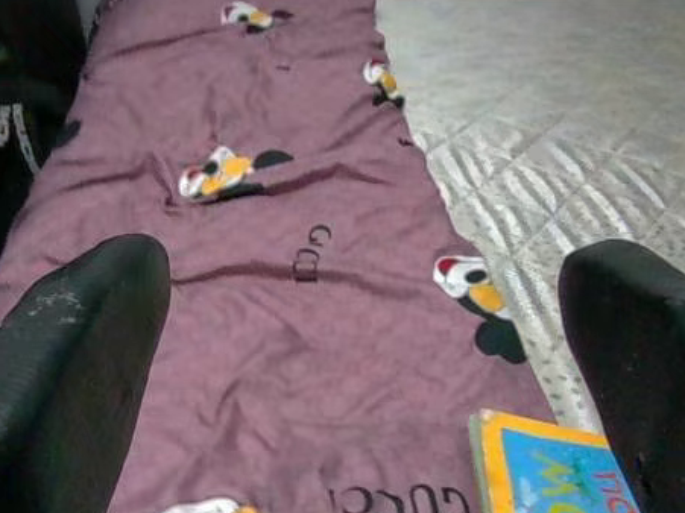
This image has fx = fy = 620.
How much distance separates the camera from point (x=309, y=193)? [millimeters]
about 690 millimeters
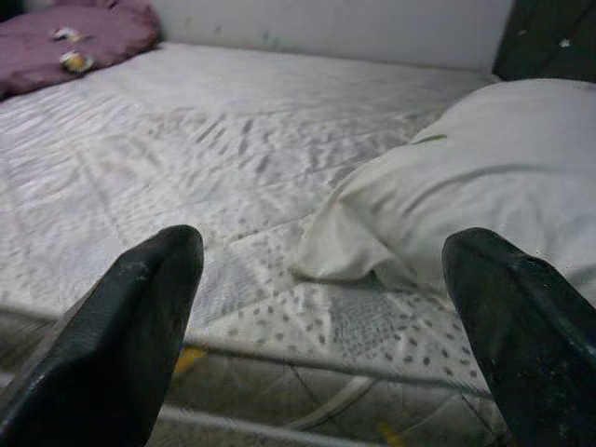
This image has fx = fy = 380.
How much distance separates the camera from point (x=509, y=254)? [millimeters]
about 78 millimeters
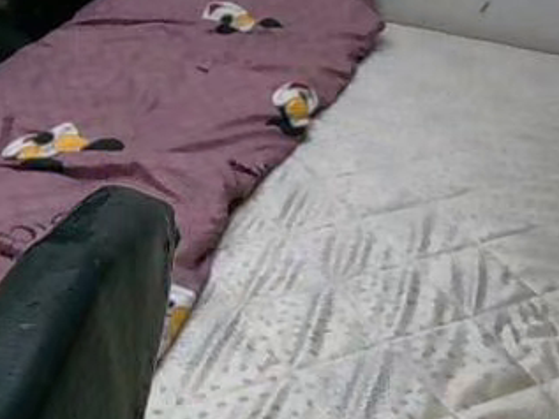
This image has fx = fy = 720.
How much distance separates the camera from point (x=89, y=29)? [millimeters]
about 1172 millimeters
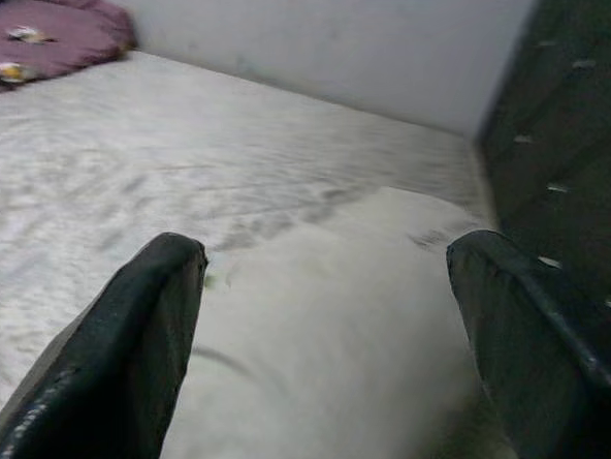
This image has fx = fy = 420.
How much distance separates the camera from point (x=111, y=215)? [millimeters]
about 726 millimeters
